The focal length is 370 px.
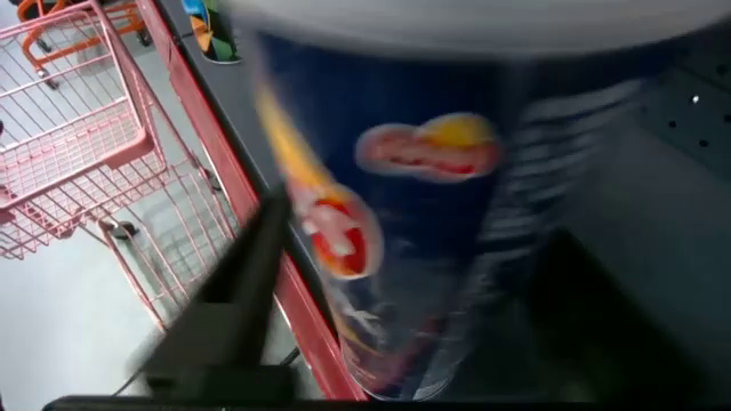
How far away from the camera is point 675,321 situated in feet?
0.71

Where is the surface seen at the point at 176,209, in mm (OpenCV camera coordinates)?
(-683, 10, 1361)

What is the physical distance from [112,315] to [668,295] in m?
1.40

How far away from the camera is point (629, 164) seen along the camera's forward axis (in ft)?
0.94

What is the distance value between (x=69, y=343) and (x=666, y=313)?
1487mm

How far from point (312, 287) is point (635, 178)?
0.807ft

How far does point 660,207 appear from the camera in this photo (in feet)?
0.85

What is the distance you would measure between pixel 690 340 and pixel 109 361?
4.458 ft

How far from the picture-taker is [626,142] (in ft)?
0.99

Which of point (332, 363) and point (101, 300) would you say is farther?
point (101, 300)

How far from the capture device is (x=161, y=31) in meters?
0.44

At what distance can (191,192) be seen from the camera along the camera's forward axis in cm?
137.9

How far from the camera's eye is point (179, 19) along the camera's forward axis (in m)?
0.43

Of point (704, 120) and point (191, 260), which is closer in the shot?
point (704, 120)

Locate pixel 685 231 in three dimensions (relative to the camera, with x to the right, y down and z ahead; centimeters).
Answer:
(21.2, 1.6, 24.9)

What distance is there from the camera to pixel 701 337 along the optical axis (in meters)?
0.21

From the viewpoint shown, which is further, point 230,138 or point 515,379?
point 230,138
